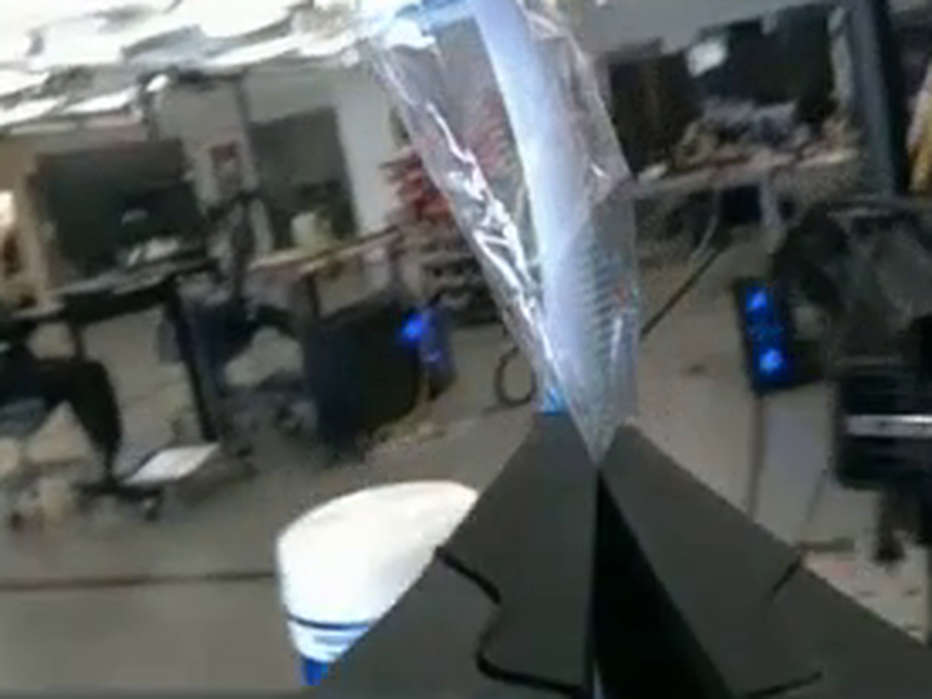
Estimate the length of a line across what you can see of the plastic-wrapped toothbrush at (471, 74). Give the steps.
Physical size ≈ 1.8 cm
Edges: (396, 100), (572, 40)
Size in the image = √((572 − 396)² + (100 − 40)²) = 186 px
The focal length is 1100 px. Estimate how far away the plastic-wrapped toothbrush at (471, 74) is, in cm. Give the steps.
Depth = focal length × physical size / size in the image = 1100 × 1.8 / 186 = 10.6 cm
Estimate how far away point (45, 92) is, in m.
4.84
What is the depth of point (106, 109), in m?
4.87
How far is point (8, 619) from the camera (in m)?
3.02
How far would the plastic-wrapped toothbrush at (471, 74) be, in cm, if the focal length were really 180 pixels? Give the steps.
Depth = focal length × physical size / size in the image = 180 × 1.8 / 186 = 1.7 cm
